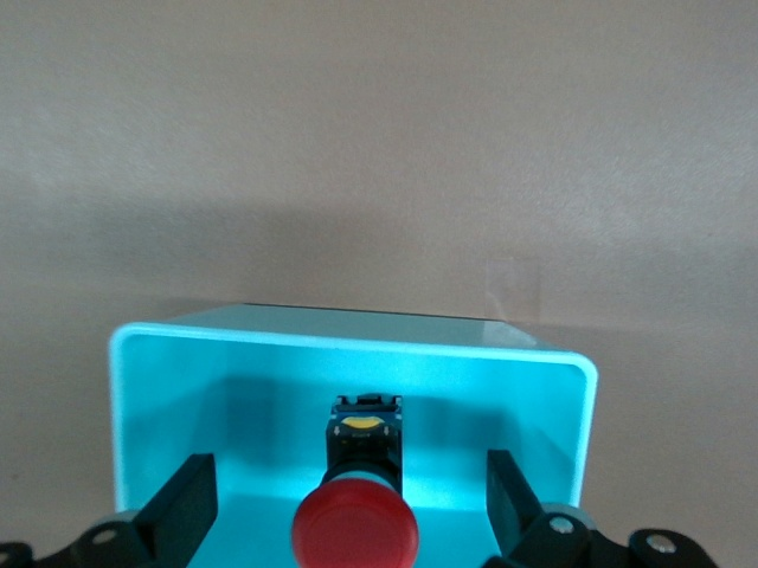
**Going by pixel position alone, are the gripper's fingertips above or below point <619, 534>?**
above

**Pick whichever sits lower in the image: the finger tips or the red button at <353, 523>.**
the red button at <353, 523>

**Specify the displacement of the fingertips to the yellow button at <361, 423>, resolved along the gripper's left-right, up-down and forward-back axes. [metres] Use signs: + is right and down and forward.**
(0.003, -0.013, 0.003)

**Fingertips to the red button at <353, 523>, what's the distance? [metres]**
0.030

